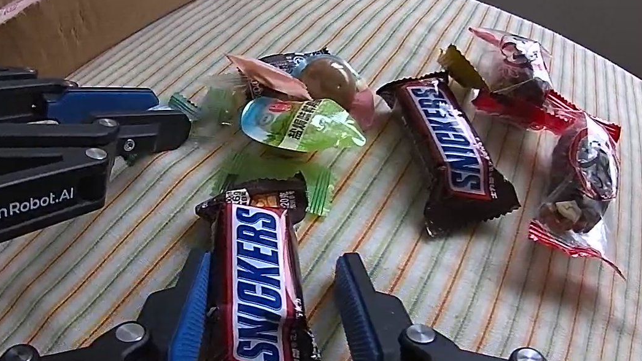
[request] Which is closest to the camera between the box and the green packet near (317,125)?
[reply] the green packet
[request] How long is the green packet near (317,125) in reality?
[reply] 4.9 cm
